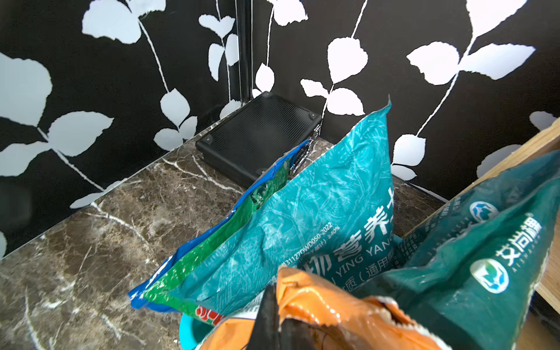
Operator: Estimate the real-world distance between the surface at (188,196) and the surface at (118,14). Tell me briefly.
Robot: 32.5 cm
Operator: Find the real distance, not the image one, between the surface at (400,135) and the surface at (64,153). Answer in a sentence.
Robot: I'd say 71.7 cm.
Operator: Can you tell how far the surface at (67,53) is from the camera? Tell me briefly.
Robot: Maybe 31.5 cm.
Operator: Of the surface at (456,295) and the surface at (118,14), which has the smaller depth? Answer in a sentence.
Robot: Pretty sure it's the surface at (456,295).
